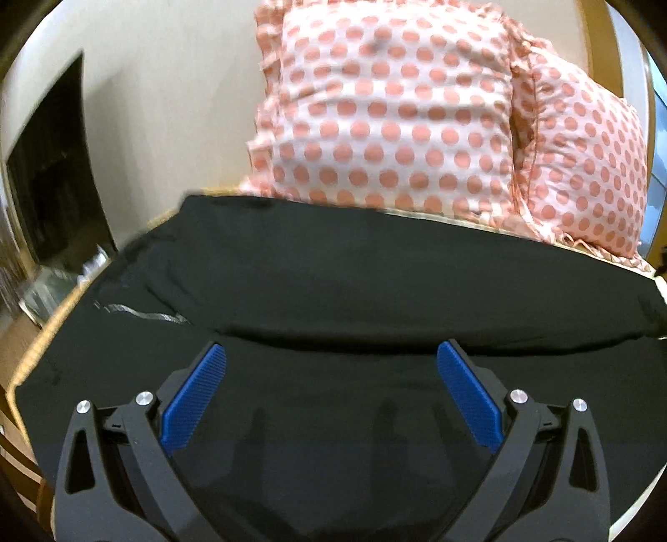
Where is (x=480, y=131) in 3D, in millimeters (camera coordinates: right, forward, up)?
(218, 287, 210)

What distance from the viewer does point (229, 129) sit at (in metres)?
0.447

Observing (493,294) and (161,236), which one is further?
(161,236)

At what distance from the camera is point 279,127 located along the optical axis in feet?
1.111

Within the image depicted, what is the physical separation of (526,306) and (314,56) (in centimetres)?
41.9

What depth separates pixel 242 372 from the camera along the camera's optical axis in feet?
0.480

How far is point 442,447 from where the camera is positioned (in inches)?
4.18

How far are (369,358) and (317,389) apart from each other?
1.56 inches

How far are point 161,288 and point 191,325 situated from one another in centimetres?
6.8

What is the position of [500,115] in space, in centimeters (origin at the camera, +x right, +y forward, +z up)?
(25.7, 27.2, 24.4)

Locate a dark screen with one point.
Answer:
(50, 175)

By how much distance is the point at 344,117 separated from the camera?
30.9 centimetres

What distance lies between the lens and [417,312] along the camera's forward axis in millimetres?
172

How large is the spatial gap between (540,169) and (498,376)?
395 mm

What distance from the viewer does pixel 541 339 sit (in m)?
0.146

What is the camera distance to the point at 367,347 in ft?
0.529

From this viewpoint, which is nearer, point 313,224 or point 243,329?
point 243,329

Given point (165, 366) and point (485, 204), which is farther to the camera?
point (485, 204)
